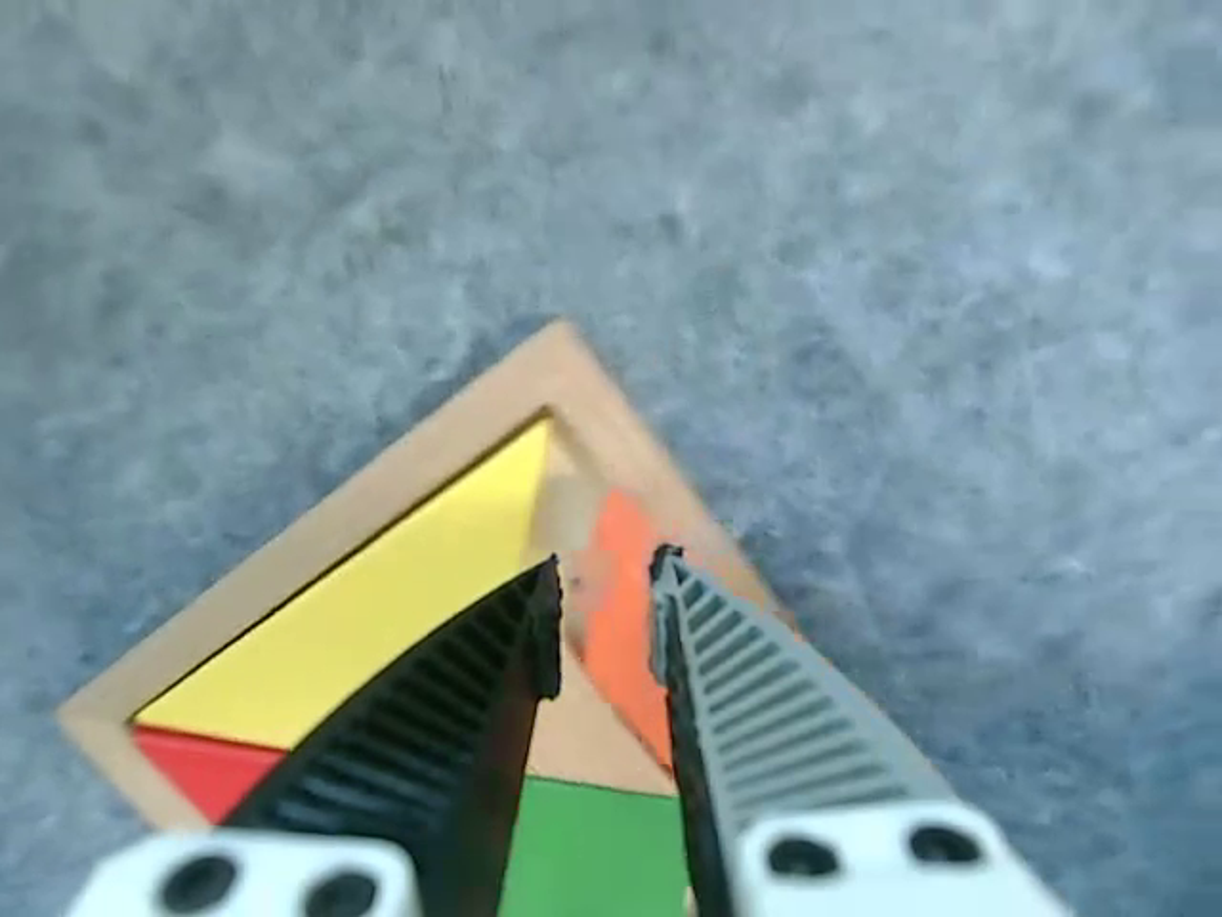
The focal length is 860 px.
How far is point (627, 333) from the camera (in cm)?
14.5
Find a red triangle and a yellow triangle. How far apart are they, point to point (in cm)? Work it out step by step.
Red triangle: at (214, 772), depth ~ 16.1 cm
Yellow triangle: at (270, 686), depth ~ 15.6 cm
Gap in the image plane ~ 2.1 cm
Depth gap = 16.1 - 15.6 = 0.5 cm
Total distance = sqrt(gap in the image plane**2 + depth gap**2) = sqrt(2.1**2 + 0.5**2) = 2.2 cm
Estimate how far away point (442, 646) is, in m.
0.107
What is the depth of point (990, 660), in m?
0.155
